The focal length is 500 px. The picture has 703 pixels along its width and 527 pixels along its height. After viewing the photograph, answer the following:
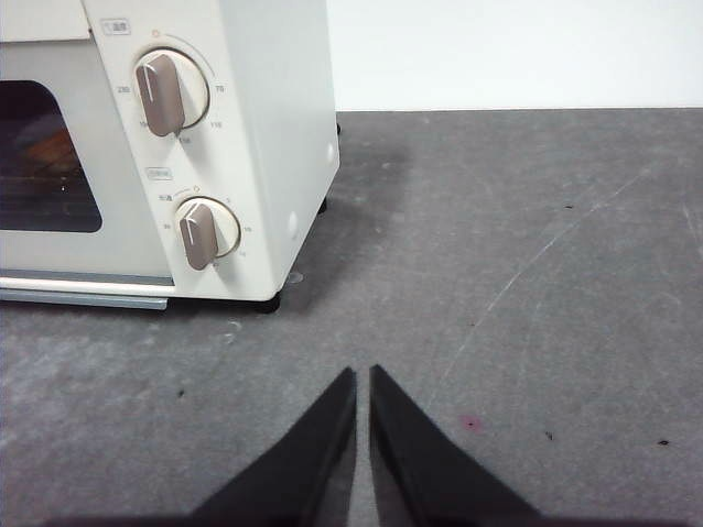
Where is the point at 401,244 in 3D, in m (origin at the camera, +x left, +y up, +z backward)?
(-0.040, 0.015, -0.395)

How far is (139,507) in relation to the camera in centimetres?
22.3

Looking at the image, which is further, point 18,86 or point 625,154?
point 625,154

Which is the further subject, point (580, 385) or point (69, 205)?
point (69, 205)

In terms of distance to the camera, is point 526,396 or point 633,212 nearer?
point 526,396

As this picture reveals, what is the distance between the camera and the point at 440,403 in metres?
0.26

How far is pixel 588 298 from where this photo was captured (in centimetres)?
32.4

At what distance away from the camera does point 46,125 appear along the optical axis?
0.26 meters

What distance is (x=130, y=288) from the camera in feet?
1.02

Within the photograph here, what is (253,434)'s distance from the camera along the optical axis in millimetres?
252

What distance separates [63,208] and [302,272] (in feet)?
0.52

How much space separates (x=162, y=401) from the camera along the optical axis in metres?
0.28

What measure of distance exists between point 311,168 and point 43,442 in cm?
22.5

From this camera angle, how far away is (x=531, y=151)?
21.29 inches

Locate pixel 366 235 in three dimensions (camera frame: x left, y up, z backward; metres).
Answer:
(-0.012, 0.023, -0.410)

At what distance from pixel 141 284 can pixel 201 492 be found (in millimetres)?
138

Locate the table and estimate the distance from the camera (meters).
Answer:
[528, 276], 0.349 meters

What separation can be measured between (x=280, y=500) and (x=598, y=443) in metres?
0.21
